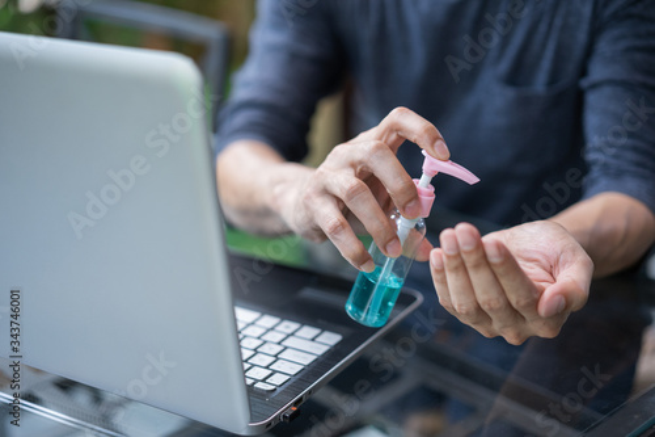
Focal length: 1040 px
### how wide the hand sanitizer bottle near (394, 270) is?
[A] 5.2 centimeters
[B] 8.2 centimeters
[C] 2.0 centimeters
[D] 3.2 centimeters
D

### From the image, estimate how long the hand sanitizer bottle near (394, 270) really is.
[A] 19.8 centimeters
[B] 13.5 centimeters
B

### Tell me the distance from the camera to the hand sanitizer bottle near (394, 270).
[A] 76.5 centimeters
[B] 40.2 centimeters
[C] 21.1 centimeters
A

